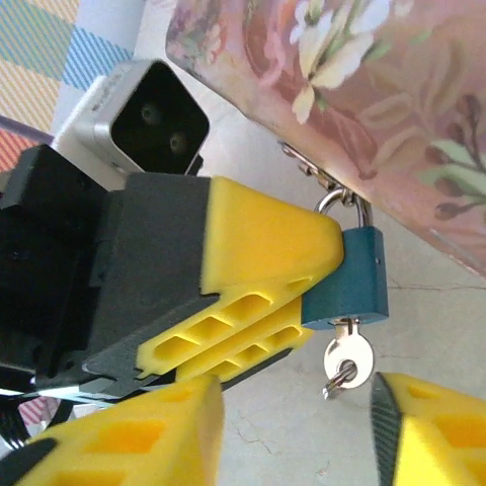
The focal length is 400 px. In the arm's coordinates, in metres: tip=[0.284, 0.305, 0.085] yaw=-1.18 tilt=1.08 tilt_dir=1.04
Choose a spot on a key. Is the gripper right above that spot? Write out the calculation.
Key: pixel (348, 356)
Going straight down, the gripper lands at: (355, 391)
Error right in the image: about -0.001 m
Error up in the image: about 0.009 m
Image right, in the arm's axes = (cos(yaw), sin(yaw)) = (cos(-1.18), sin(-1.18)) = (0.381, -0.925)
Image up, in the arm's axes = (-sin(yaw), cos(yaw)) = (0.925, 0.381)
Move = error right * image right + error up * image up = -0.001 * (0.381, -0.925) + 0.009 * (0.925, 0.381) = (0.008, 0.004) m
New position = tip + move = (0.284, 0.305) + (0.008, 0.004) = (0.292, 0.309) m
Distance to move = sqrt(0.008^2 + 0.004^2) = 0.009 m
Lined up (within 0.02 m)? 0.009 < 0.02, so yes
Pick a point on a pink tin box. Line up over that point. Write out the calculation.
Pink tin box: pixel (459, 122)
Going straight down, the gripper lands at: (355, 391)
Error right in the image: about 0.052 m
Error up in the image: about 0.041 m
Image right, in the arm's axes = (cos(yaw), sin(yaw)) = (cos(-1.18), sin(-1.18)) = (0.381, -0.925)
Image up, in the arm's axes = (-sin(yaw), cos(yaw)) = (0.925, 0.381)
Move = error right * image right + error up * image up = 0.052 * (0.381, -0.925) + 0.041 * (0.925, 0.381) = (0.058, -0.032) m
New position = tip + move = (0.284, 0.305) + (0.058, -0.032) = (0.342, 0.273) m
Distance to move = sqrt(0.058^2 + (-0.032)^2) = 0.066 m
Lined up before moving (within 0.02 m)? 0.066 >= 0.02, so no
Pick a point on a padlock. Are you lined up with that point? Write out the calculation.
Padlock: pixel (354, 271)
Going straight down, the gripper lands at: (355, 391)
Error right in the image: about 0.006 m
Error up in the image: about 0.031 m
Image right, in the arm's axes = (cos(yaw), sin(yaw)) = (cos(-1.18), sin(-1.18)) = (0.381, -0.925)
Image up, in the arm's axes = (-sin(yaw), cos(yaw)) = (0.925, 0.381)
Move = error right * image right + error up * image up = 0.006 * (0.381, -0.925) + 0.031 * (0.925, 0.381) = (0.031, 0.006) m
New position = tip + move = (0.284, 0.305) + (0.031, 0.006) = (0.315, 0.311) m
Distance to move = sqrt(0.031^2 + 0.006^2) = 0.032 m
Lined up (within 0.02 m)? 0.032 >= 0.02, so no
